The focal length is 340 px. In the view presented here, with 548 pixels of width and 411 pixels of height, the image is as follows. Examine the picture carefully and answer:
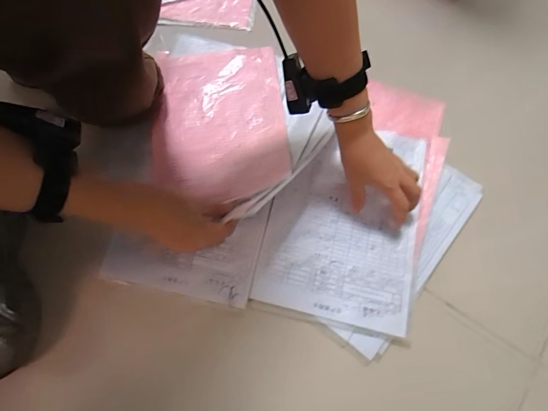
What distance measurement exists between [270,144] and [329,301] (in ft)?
0.797

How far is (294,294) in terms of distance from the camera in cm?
46.1

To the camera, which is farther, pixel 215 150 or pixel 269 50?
pixel 269 50

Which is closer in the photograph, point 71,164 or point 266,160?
point 71,164

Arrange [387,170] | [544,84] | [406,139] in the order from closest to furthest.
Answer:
[387,170] < [406,139] < [544,84]

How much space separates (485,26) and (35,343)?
0.885 metres

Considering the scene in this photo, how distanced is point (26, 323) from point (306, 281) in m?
0.363

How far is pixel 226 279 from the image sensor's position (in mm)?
468

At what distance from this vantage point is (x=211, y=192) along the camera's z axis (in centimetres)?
46.2

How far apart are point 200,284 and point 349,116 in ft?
0.964

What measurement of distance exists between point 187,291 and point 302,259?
0.166 meters

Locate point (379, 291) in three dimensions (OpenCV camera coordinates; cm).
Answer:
(14.4, 11.7, 46.5)

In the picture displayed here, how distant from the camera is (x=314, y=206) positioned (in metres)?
0.501

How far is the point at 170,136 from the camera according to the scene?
1.758 ft

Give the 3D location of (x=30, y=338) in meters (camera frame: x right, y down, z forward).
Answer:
(-0.309, 0.169, 0.432)

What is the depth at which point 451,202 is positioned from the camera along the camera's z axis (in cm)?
51.4

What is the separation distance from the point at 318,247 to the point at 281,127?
0.628ft

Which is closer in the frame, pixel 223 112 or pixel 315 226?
pixel 315 226

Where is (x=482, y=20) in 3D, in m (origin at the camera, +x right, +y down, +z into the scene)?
(0.386, -0.342, 0.630)

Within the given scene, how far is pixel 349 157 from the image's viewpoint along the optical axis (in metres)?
0.439

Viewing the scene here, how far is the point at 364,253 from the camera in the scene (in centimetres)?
48.4

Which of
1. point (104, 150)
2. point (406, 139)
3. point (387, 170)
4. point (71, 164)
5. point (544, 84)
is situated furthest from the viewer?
point (544, 84)

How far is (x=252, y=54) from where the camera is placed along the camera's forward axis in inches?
23.28
